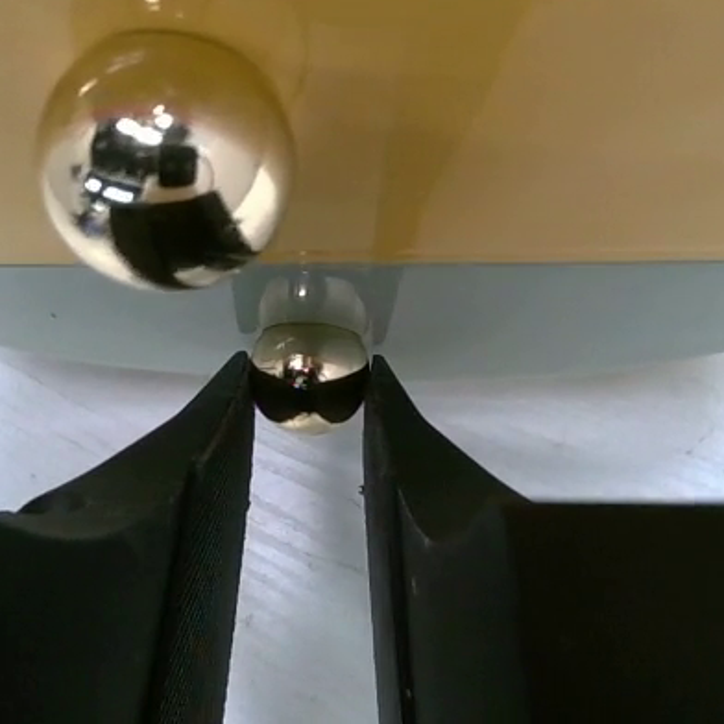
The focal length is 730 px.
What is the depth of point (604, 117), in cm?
8.6
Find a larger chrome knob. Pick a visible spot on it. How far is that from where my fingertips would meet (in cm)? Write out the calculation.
Where the fingertips would meet: at (309, 374), depth ≈ 14.9 cm
Larger chrome knob: at (165, 135), depth ≈ 6.8 cm
Forward = object depth - fingertip depth = 6.8 - 14.9 = -8.1 cm
Right of the fingertips ≈ -1.0 cm
Down from the fingertips ≈ -3.1 cm
Total distance = √(forward² + right² + down²) = √((-8.1)² + (-1.0)² + (-3.1)²) = 8.7 cm
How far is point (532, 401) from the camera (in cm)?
18.6
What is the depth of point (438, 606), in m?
0.05
